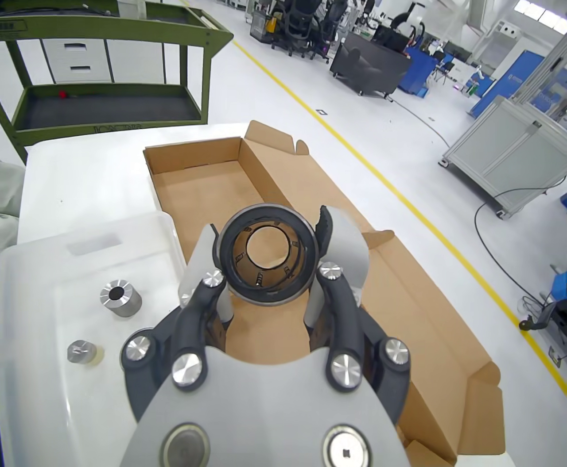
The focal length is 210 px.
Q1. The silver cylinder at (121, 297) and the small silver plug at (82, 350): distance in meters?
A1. 0.07 m

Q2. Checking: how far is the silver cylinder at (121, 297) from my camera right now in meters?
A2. 0.27 m

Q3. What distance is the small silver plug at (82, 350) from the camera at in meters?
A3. 0.23 m

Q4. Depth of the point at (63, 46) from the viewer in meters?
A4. 1.13 m

